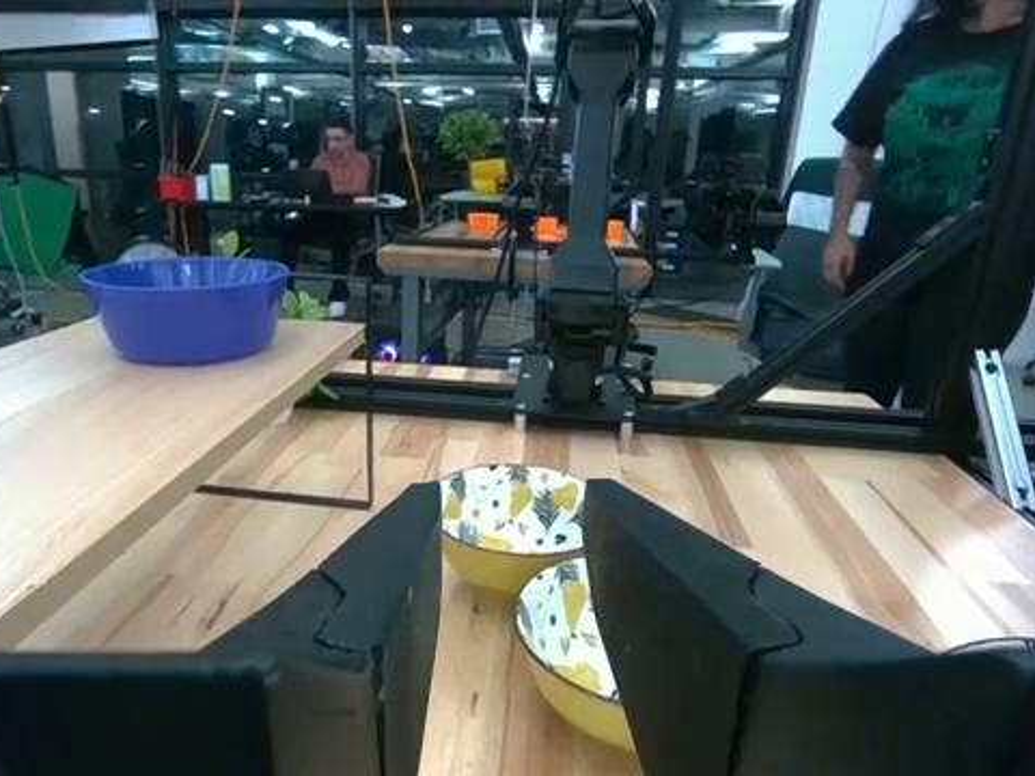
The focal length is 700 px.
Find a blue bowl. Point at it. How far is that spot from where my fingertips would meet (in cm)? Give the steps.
Where the fingertips would meet: pixel (520, 516), depth: about 11.0 cm
Blue bowl: pixel (188, 311), depth: about 37.9 cm
Ahead = object depth - fingertip depth = 37.9 - 11.0 = 26.9 cm
Right of the fingertips: about -15.5 cm
Down from the fingertips: about -6.4 cm
Straight-line distance = sqrt(ahead^2 + right^2 + down^2) = sqrt(26.9^2 + (-15.5)^2 + (-6.4)^2) = 31.7 cm
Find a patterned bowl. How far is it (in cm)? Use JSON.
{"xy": [509, 505], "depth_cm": 49.6}
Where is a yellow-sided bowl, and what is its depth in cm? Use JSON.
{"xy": [553, 621], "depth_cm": 37.2}
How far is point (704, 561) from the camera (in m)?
0.077
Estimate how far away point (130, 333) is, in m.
0.384
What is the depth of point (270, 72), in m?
3.807
